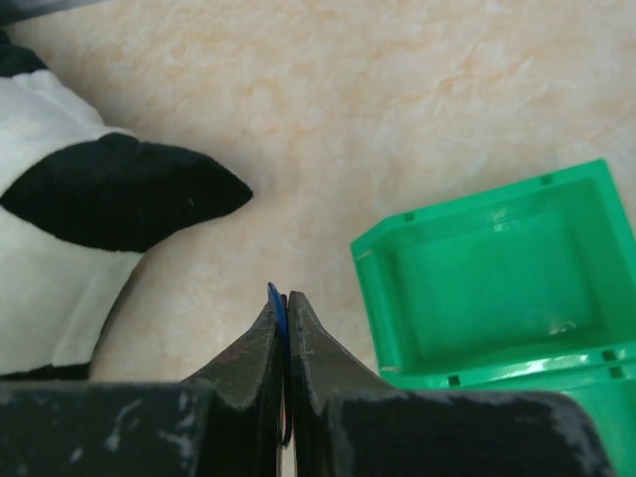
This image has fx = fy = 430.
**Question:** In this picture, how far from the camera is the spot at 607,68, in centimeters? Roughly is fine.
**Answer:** Maybe 35 cm.

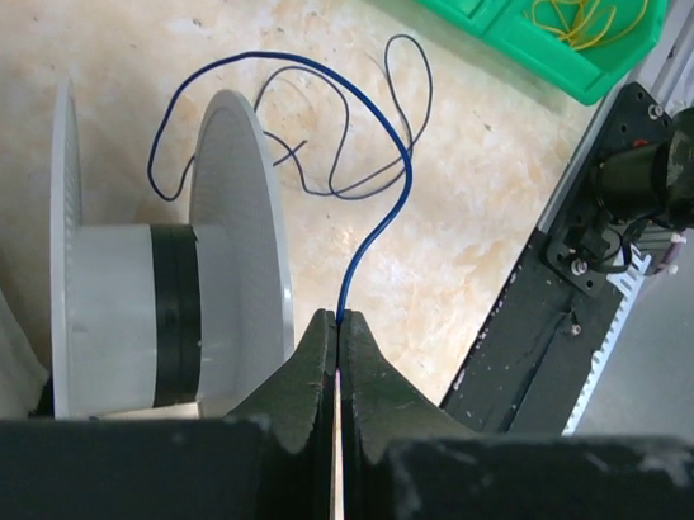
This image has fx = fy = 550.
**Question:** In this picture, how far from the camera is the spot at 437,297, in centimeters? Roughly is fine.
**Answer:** Maybe 43 cm.

